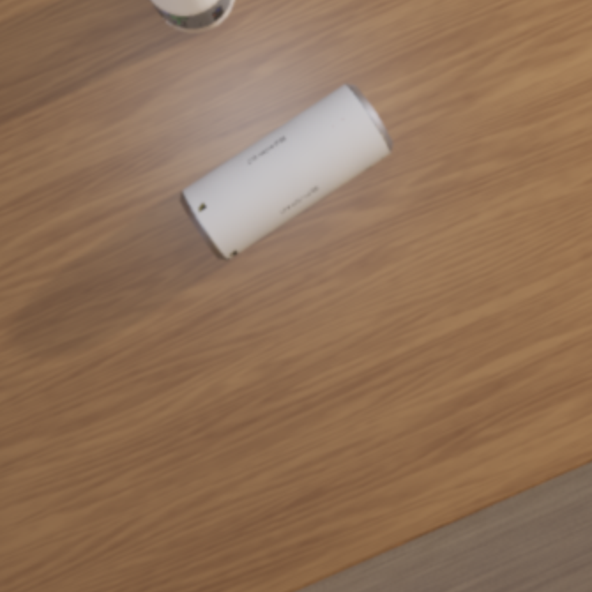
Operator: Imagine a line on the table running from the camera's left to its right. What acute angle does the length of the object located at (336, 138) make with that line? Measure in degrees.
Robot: 33
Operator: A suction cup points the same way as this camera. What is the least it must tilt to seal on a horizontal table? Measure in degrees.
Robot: 1
